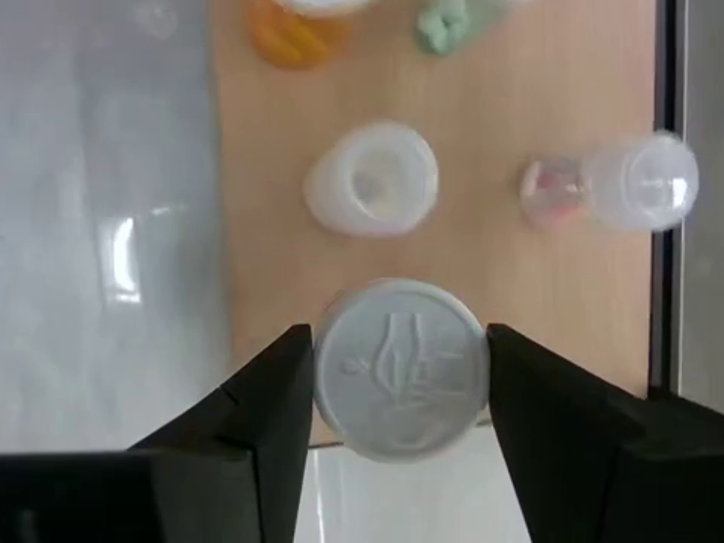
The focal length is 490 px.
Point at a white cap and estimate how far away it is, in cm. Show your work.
Location: (400, 347)
Edge pixels: (401, 279), (401, 460)
Size in the image = 460 - 279 = 181 px
Real size ≈ 3.8 cm
Depth = focal length × real size / size in the image = 490 × 3.8 / 181 = 10.3 cm
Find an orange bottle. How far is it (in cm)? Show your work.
Location: (299, 29)
Edge pixels: (251, 34), (349, 34)
Size in the image = 349 - 251 = 98 px
Real size ≈ 3.7 cm
Depth = focal length × real size / size in the image = 490 × 3.7 / 98 = 18.5 cm
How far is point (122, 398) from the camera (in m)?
0.223
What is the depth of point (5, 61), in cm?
20.0
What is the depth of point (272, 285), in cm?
19.1
